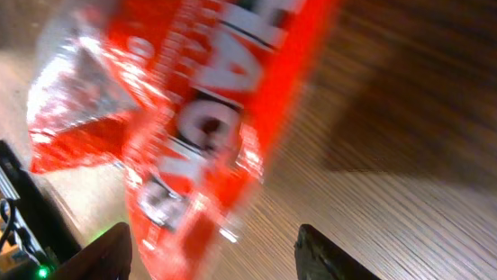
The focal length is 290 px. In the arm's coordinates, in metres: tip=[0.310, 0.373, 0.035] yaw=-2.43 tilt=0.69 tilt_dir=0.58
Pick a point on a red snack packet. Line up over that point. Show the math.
Red snack packet: at (196, 124)
Spot straight below the gripper: (211, 238)
Error right in the image ≈ -0.008 m
Error up in the image ≈ 0.037 m
Image right, in the arm's axes = (cos(yaw), sin(yaw)) = (cos(-2.43), sin(-2.43)) = (-0.757, -0.653)
Image up, in the arm's axes = (-sin(yaw), cos(yaw)) = (0.653, -0.757)
Move = error right · image right + error up · image up = -0.008 · (-0.757, -0.653) + 0.037 · (0.653, -0.757) = (0.030, -0.023) m
Target = tip + move = (0.310, 0.373) + (0.030, -0.023) = (0.340, 0.350) m
Distance to move = √(0.030² + (-0.023)²) = 0.038 m
Lined up before moving (within 0.02 m)? 0.038 ≥ 0.02, so no
